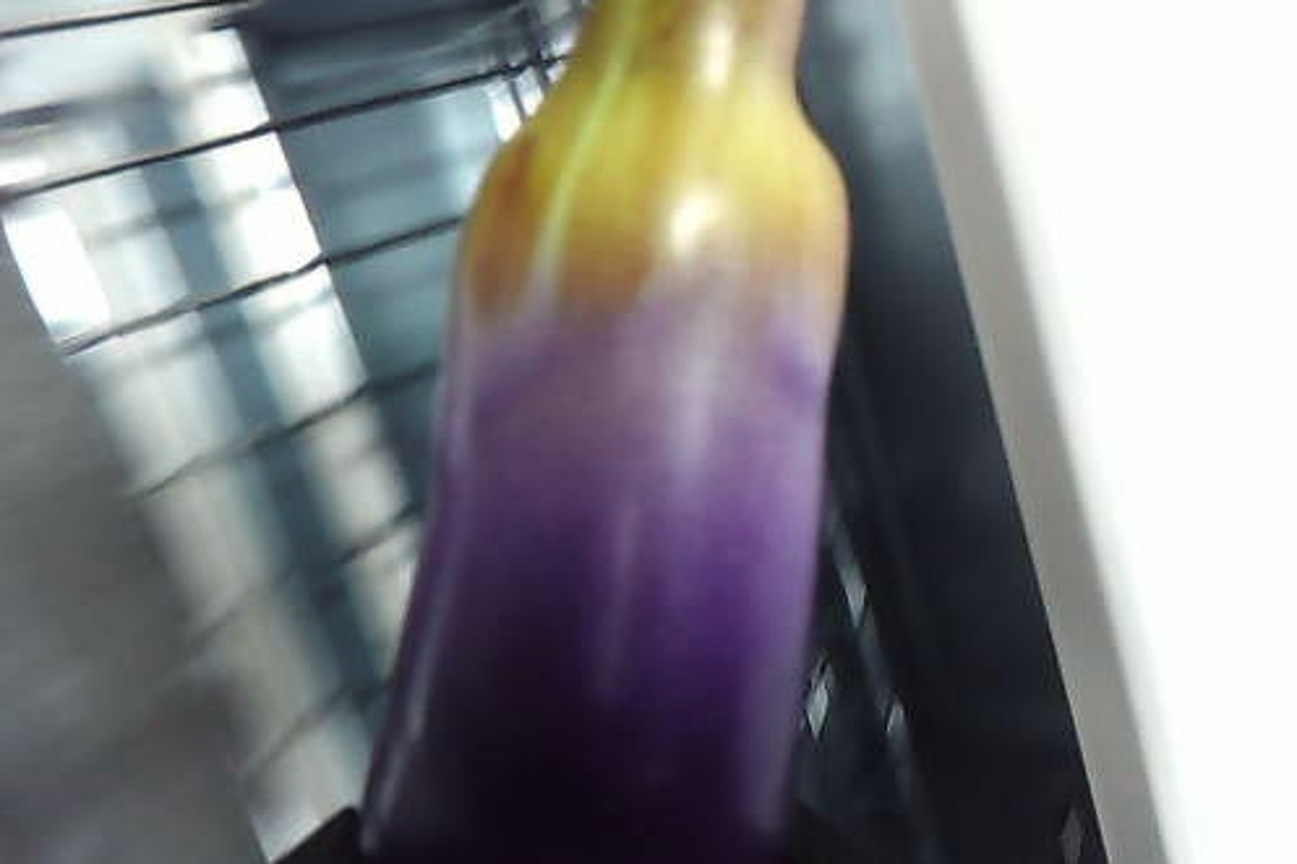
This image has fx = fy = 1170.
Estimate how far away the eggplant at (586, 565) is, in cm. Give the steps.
Real size ≈ 3.3 cm
Opposite edges: (422, 554), (813, 581)
Size in the image = √((813 - 422)² + (581 - 554)²) = 392 px
Distance from the camera = focal length · real size / size in the image = 1170 · 3.3 / 392 = 9.8 cm
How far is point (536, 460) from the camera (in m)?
0.094
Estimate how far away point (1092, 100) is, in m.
0.130
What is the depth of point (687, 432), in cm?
9.2
